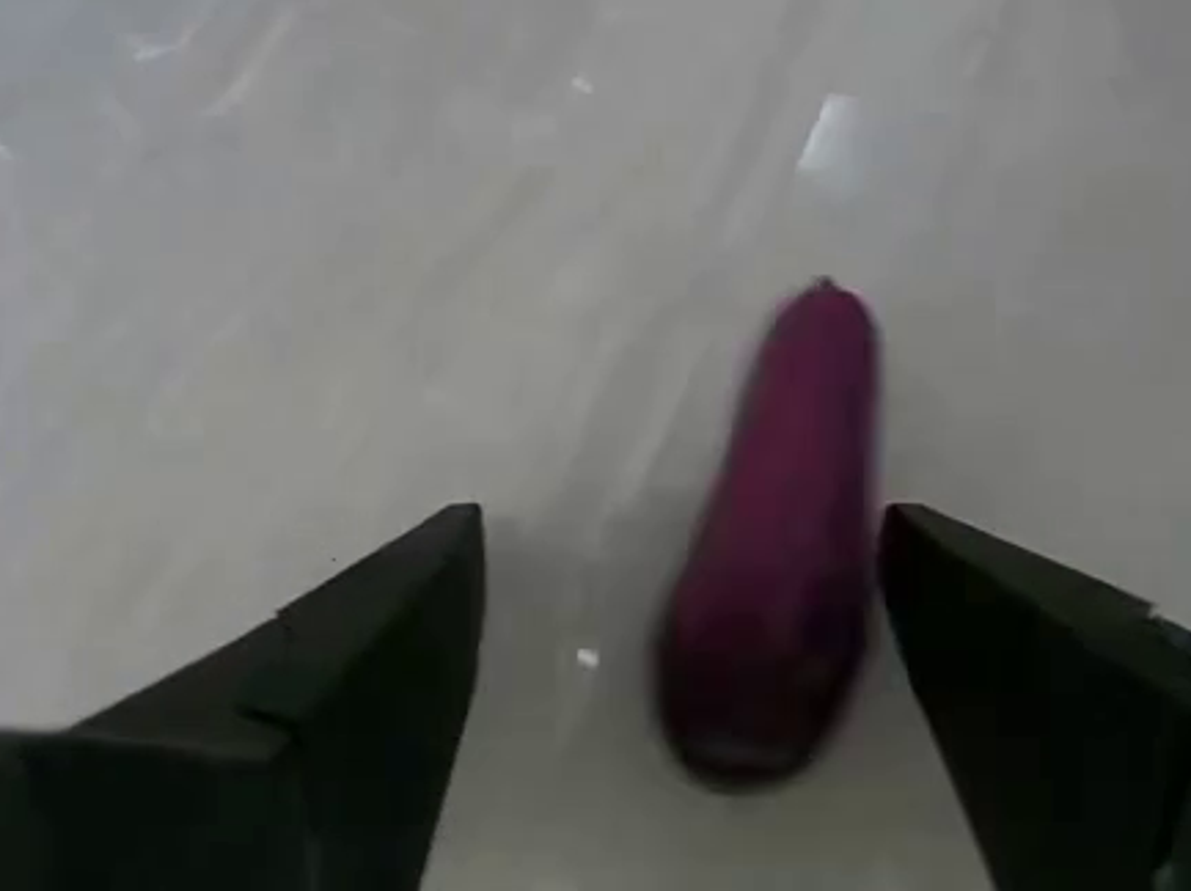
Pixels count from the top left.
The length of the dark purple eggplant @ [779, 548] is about 2.3 in.
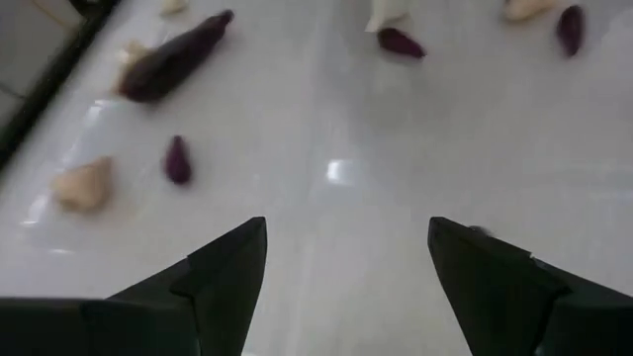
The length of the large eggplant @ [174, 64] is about 5.6 in.
